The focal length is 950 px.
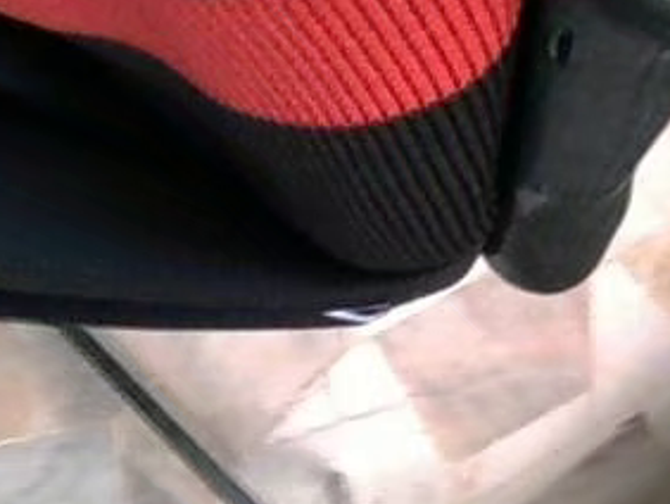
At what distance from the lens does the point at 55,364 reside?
34.00 inches

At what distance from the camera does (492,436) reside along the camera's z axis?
44.37 inches

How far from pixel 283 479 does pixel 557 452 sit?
385 mm

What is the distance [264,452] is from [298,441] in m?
0.04

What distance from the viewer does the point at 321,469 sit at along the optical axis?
1030mm

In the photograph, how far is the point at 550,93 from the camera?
68 millimetres

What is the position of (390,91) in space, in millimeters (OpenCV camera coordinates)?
(4, -11, 66)

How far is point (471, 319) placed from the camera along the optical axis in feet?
3.41

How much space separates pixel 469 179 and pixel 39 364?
0.84 meters

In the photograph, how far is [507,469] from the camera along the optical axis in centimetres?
116.1

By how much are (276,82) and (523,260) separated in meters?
0.04

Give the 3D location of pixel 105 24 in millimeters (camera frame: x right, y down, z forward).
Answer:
(-17, -17, 76)

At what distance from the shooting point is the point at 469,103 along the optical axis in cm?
6.6

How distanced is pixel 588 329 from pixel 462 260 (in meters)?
1.09

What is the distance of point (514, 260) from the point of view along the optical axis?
9.4 centimetres

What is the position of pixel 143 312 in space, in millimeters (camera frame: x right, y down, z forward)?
(-22, 7, 113)

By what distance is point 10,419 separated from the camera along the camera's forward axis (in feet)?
2.84
